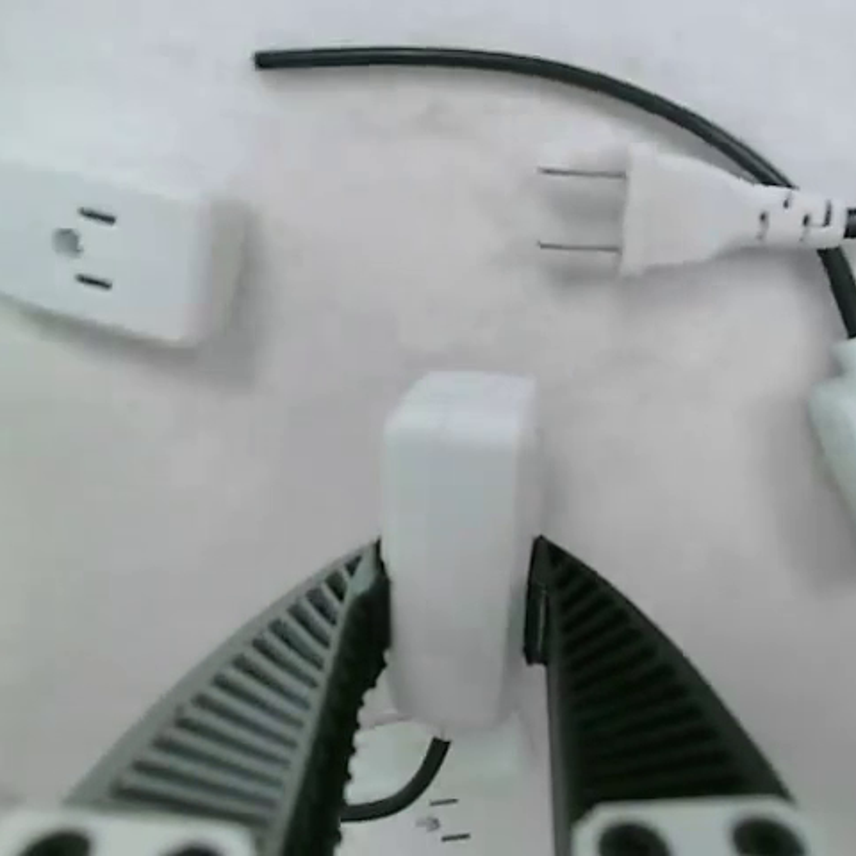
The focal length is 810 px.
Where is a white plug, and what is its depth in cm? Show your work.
Location: (127, 257)
Edges: (57, 312), (88, 173)
Span in the image = sqrt((88 - 57)^2 + (312 - 173)^2) = 142 px
Physical span: about 2.5 cm
Depth = focal length * physical span / span in the image = 810 * 2.5 / 142 = 14.3 cm
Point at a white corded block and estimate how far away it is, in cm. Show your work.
Location: (460, 521)
Edges: (382, 551), (530, 551)
Span in the image = 530 - 382 = 148 px
Physical span: about 2.3 cm
Depth = focal length * physical span / span in the image = 810 * 2.3 / 148 = 12.6 cm
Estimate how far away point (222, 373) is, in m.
0.148
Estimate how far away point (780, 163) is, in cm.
13.1
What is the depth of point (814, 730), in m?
0.180
